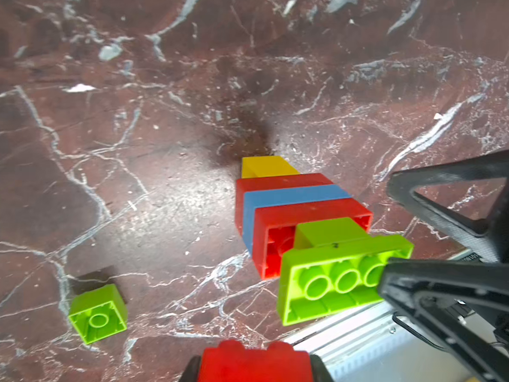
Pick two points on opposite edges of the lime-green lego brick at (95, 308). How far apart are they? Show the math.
True span: about 3.7 cm
Edges: (89, 291), (107, 336)
Span in pixels = sqrt((107 - 89)^2 + (336 - 291)^2) = 48 px
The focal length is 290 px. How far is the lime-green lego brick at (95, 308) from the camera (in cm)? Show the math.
Depth = focal length * true span / span in pixels = 290 * 3.7 / 48 = 22.4 cm
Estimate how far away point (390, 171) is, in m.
0.29
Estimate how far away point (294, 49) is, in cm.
20.8
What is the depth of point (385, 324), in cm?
40.1
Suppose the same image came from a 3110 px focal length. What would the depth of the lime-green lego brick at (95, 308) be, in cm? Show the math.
Depth = focal length * true span / span in pixels = 3110 * 3.7 / 48 = 239.7 cm
